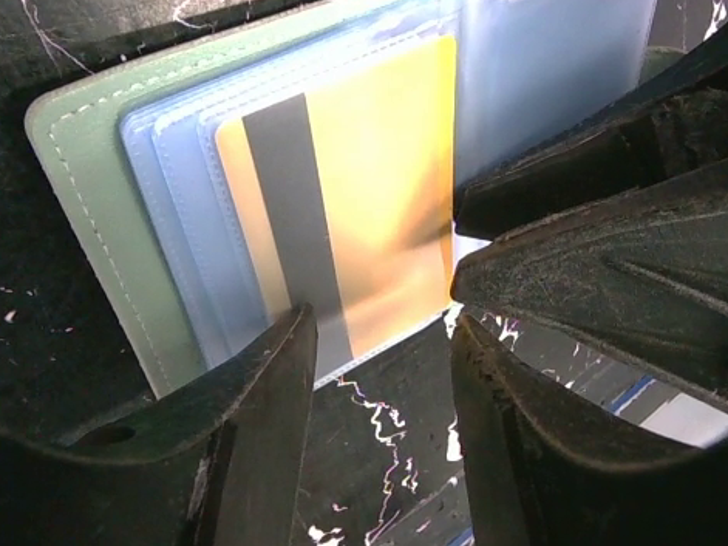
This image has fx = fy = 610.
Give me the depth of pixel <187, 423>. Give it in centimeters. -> 7.9 centimeters
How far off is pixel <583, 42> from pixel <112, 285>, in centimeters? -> 12.5 centimeters
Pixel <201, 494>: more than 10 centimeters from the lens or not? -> no
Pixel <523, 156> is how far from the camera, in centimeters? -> 15.5 centimeters
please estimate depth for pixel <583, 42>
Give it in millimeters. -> 150 millimeters
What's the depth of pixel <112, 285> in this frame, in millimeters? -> 118 millimeters
